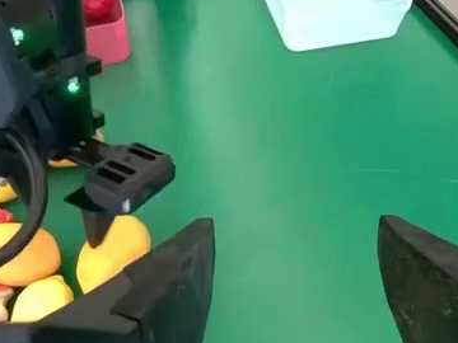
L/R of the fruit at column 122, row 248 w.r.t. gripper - Left.
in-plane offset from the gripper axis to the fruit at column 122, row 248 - 13.0 cm left; 14.6 cm down.
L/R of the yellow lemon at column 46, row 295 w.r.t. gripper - Left.
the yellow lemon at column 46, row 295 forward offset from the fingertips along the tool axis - 19.7 cm.
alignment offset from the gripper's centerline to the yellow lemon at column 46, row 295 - 18.9 cm left; 17.2 cm down.
